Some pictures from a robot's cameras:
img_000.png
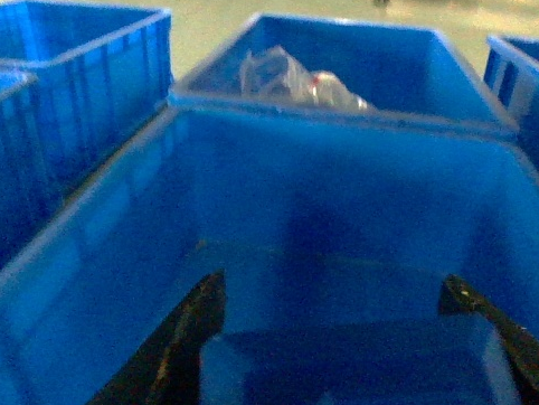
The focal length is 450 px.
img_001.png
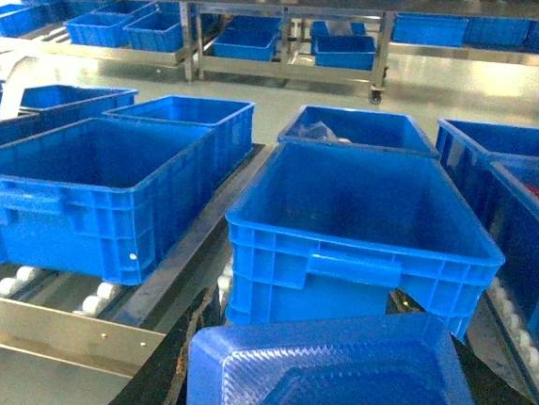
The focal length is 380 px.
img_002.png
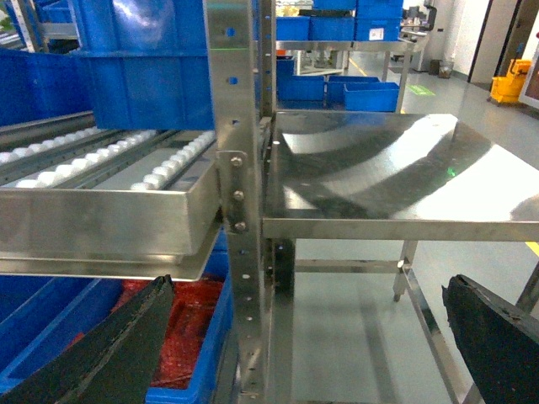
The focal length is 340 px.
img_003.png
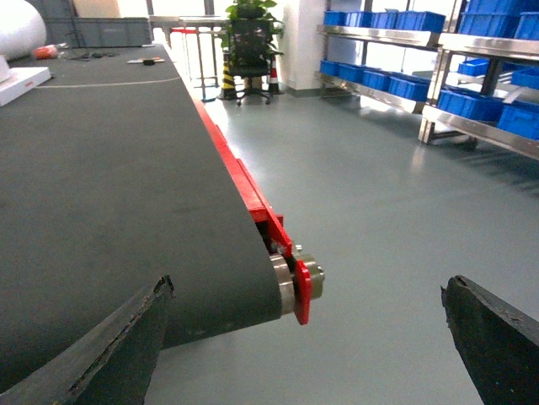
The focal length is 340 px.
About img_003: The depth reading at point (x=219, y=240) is 19.1 inches.
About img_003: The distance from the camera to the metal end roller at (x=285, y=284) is 17.3 inches.
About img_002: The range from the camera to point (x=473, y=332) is 3.4 inches.
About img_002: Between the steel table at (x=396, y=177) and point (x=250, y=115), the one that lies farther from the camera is the steel table at (x=396, y=177).
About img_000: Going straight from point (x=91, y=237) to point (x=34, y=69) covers 12.6 inches.
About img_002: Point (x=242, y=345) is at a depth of 24.4 inches.
